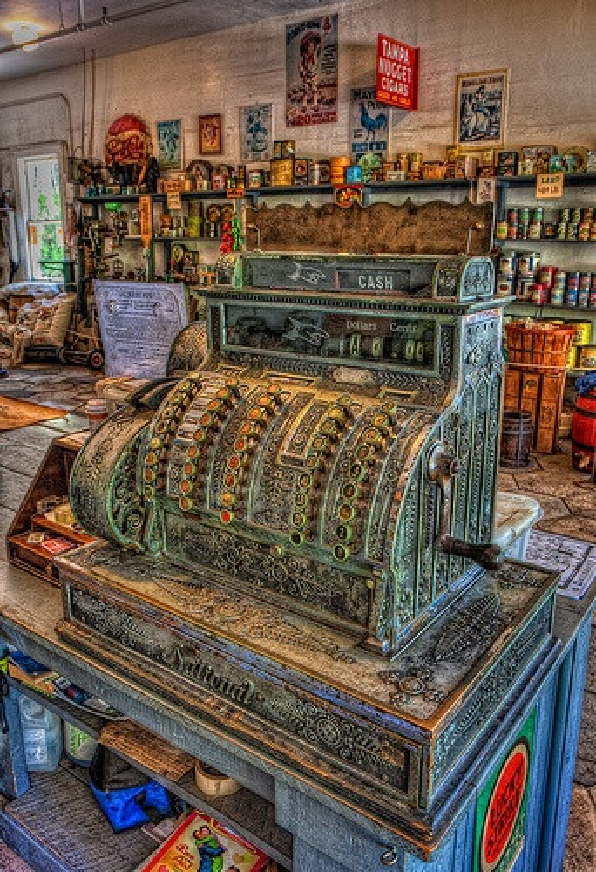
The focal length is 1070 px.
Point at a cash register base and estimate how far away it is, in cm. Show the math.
Position in the image: (321, 677)
Edge pixels: (63, 625), (506, 712)
Apparent span = √((506 - 63)² + (712 - 625)²) = 451 px
True span ≈ 55.0 cm
Depth = focal length × true span / apparent span = 1070 × 55.0 / 451 = 130.5 cm
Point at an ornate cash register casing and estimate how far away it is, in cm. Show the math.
Position in the image: (321, 532)
Edge pixels: (305, 255), (342, 799)
Apparent span = √((342 - 305)² + (799 - 255)²) = 545 px
True span ≈ 69.7 cm
Depth = focal length × true span / apparent span = 1070 × 69.7 / 545 = 136.8 cm
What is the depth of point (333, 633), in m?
1.339
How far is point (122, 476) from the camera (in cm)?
150.1
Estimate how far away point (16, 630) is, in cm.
159.6
